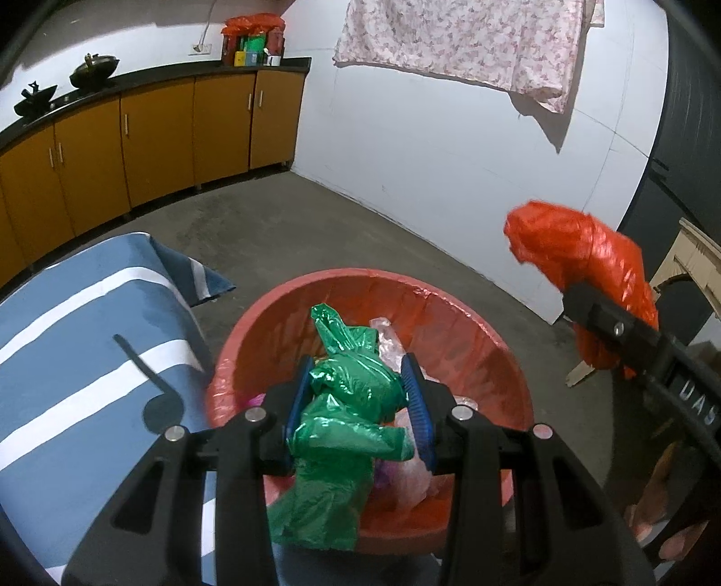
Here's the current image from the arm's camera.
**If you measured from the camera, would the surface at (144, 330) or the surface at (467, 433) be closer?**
The surface at (467, 433).

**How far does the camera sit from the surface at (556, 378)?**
86.9 centimeters.

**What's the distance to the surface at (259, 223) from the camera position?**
126.9 centimeters.

